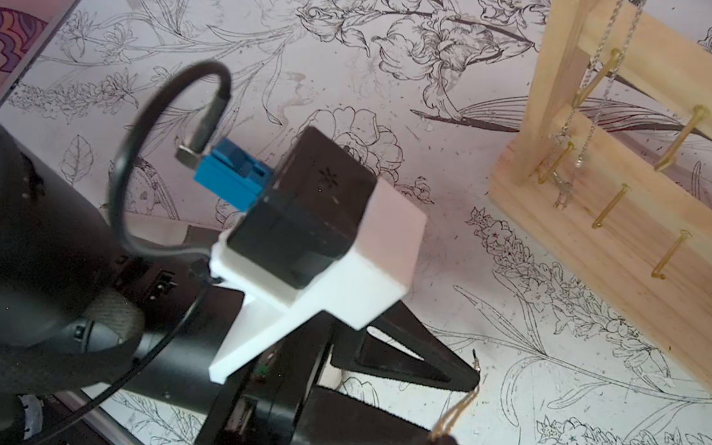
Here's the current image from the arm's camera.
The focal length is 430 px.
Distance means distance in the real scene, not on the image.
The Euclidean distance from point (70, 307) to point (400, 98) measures twenty-nine centimetres.
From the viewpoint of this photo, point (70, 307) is sixteen centimetres away.
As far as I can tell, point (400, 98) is thirty-nine centimetres from the camera.
